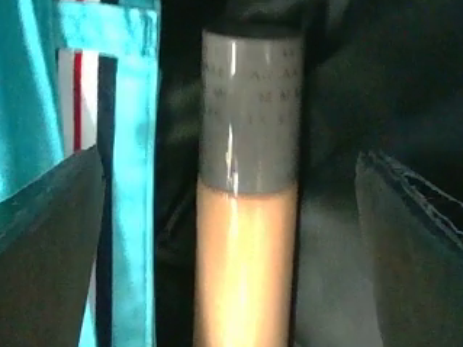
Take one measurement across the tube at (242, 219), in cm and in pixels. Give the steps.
Actual span ≈ 2.9 cm
Edge pixels: (197, 218), (297, 221)
Span in pixels = √((297 - 197)² + (221 - 218)²) = 100 px
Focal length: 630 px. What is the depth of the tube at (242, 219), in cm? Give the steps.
Distance from the camera = focal length · actual span / span in pixels = 630 · 2.9 / 100 = 18.3 cm
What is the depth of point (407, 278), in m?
0.108
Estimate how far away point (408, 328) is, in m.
0.107
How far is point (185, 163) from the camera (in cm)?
18.6
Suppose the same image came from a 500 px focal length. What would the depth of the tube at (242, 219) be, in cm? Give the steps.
Distance from the camera = focal length · actual span / span in pixels = 500 · 2.9 / 100 = 14.5 cm
